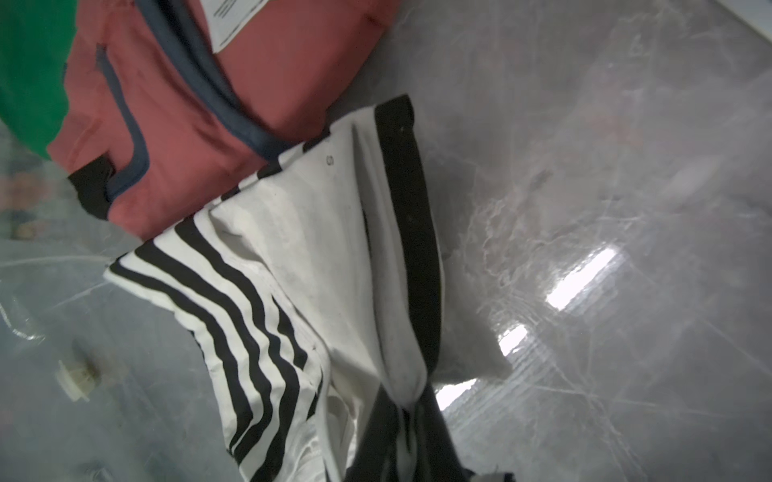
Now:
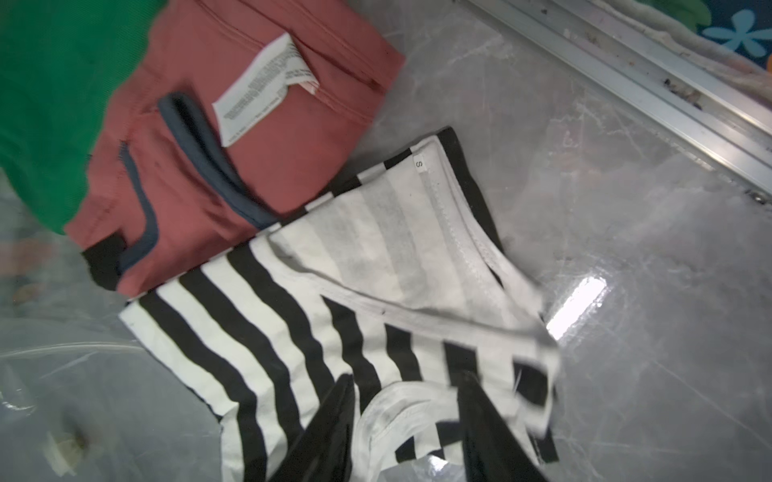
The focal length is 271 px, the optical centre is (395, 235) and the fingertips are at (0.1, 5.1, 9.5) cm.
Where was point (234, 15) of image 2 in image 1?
out of view
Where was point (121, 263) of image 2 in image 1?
[110, 189]
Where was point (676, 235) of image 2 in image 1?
[758, 171]
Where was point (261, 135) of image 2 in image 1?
[256, 35]
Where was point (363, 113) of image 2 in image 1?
[382, 4]
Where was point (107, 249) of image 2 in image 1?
[94, 173]
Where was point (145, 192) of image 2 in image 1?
[129, 108]
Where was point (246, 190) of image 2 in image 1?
[241, 106]
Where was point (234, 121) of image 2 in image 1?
[225, 19]
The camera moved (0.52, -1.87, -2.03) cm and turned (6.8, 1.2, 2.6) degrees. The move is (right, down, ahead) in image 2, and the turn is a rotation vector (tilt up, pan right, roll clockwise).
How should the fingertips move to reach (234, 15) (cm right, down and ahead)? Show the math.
Same point in image 1: out of view, so can't triangulate
Estimated depth: about 17.1 cm
Right of the camera: about -10.3 cm
Down from the camera: about -13.0 cm
From the fingertips = (right, down, depth) - fingertips = (-10.3, -13.0, 17.1) - (0.1, 5.1, 9.5) = (-10.4, -18.1, 7.6) cm
Between the fingers? no
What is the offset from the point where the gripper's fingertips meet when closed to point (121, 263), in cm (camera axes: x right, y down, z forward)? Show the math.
Same point in image 1: (110, 189)
Lens distortion: small, but non-square pixels can throw off triangulation
Estimated depth: about 21.2 cm
Right of the camera: about -21.6 cm
Down from the camera: about 2.1 cm
From the fingertips = (right, down, depth) - fingertips = (-21.6, 2.1, 21.2) - (0.1, 5.1, 9.5) = (-21.7, -3.0, 11.7) cm
Between the fingers? no
